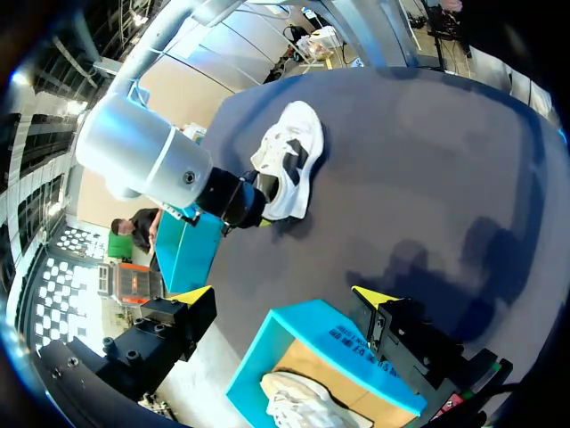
**How far back is pixel (148, 239) relative to pixel (208, 188), as seen by the camera in cm? Just the number.**
145.5

**Based on this photo, what's the distance between pixel (160, 91) and pixel (259, 192) in cm? Just the number.**
224.1

**Quick check: how far is pixel (241, 339) from pixel (177, 228) in cm? Just the number.**
64.3

**Could you estimate how far pixel (207, 171) is from the camera in cm? Just the number.**
22.9

**Give me the depth of pixel (241, 339). I need it in cm. Just the number.**
46.7

